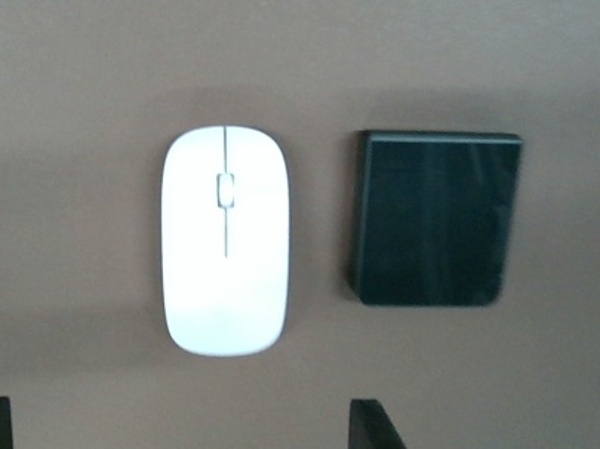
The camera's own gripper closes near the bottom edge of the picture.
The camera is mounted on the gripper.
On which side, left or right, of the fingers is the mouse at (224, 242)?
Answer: right
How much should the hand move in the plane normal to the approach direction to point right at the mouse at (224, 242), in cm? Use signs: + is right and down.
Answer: [1.4, -4.1]
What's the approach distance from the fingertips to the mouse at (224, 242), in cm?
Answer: 9.6
